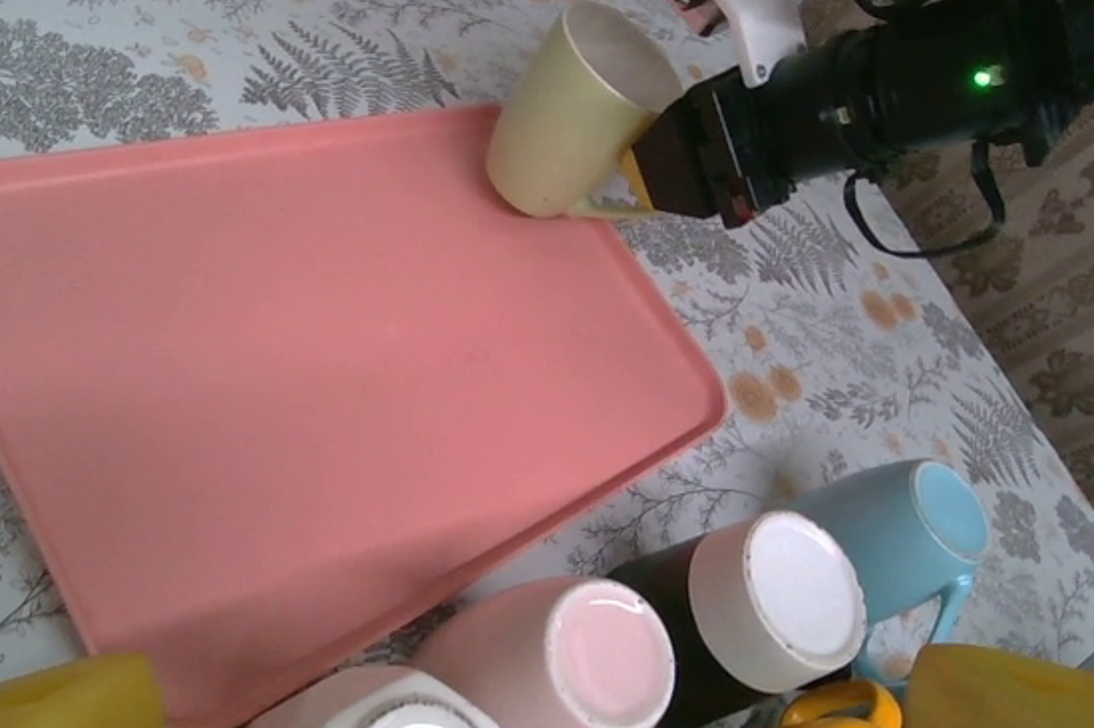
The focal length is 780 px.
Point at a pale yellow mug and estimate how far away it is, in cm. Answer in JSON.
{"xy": [565, 114], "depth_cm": 43.4}
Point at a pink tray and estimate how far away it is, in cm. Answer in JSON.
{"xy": [273, 361], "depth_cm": 37.0}
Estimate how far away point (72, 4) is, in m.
0.42
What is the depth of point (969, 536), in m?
0.39
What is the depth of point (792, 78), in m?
0.34
